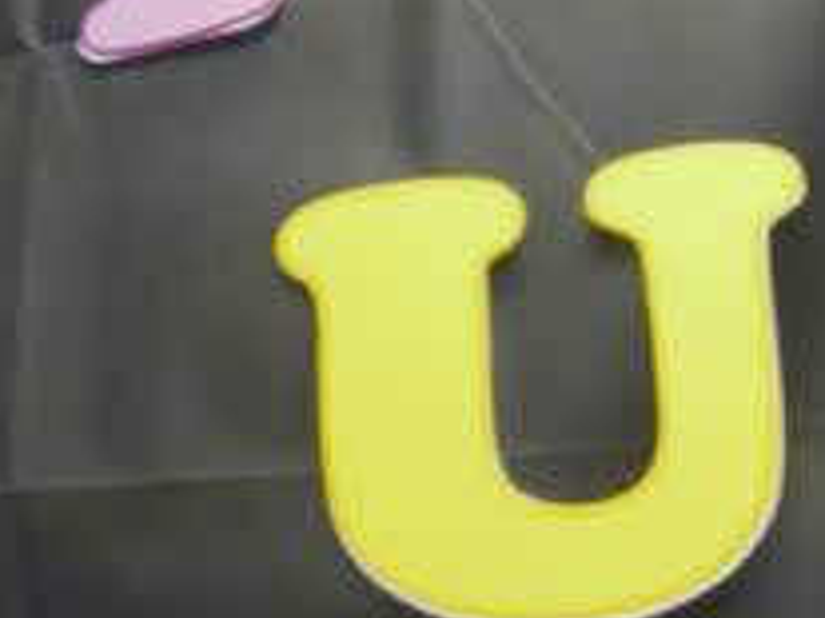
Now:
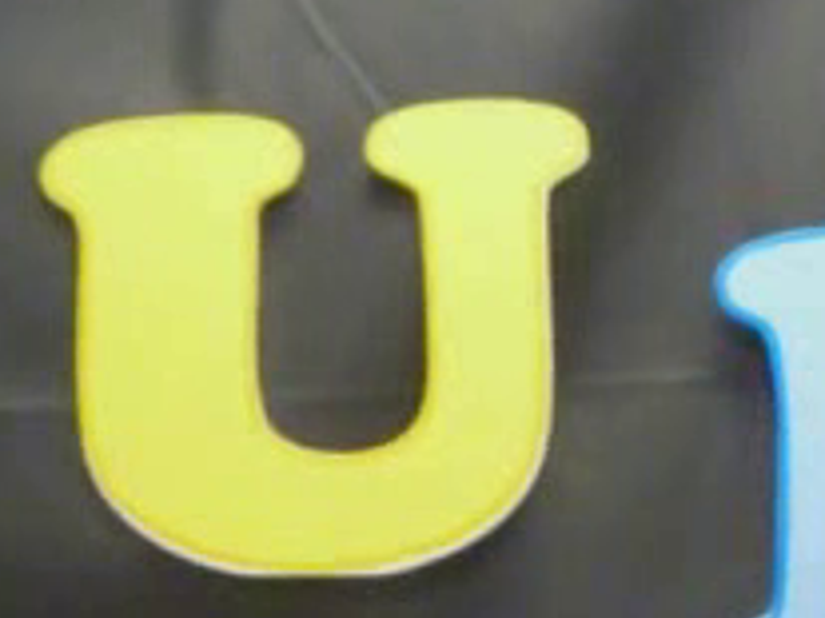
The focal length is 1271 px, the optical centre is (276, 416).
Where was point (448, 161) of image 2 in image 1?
[665, 208]
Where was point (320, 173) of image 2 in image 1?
[543, 228]
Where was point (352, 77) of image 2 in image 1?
[570, 132]
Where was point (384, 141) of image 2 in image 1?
[602, 192]
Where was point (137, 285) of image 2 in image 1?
[373, 348]
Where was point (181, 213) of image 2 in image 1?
[410, 276]
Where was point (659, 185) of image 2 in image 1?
out of view
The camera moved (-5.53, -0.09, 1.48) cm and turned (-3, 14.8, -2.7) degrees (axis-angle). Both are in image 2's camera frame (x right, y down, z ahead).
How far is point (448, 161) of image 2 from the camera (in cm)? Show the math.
Same point in image 1: (665, 208)
Lens distortion: too large to triangulate
Depth ~ 79.0 cm
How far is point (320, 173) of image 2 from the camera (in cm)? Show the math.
Same point in image 1: (543, 228)
Lens distortion: too large to triangulate
Depth ~ 81.7 cm
